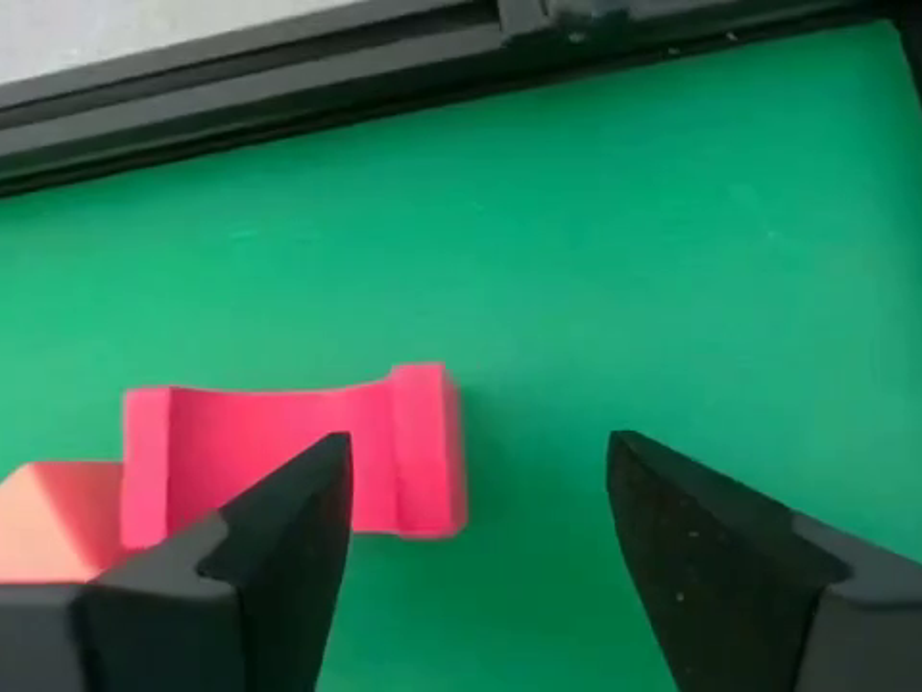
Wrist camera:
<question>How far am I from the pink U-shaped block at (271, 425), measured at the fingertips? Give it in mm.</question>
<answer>42 millimeters</answer>
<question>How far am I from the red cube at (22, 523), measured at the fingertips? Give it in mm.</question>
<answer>85 millimeters</answer>
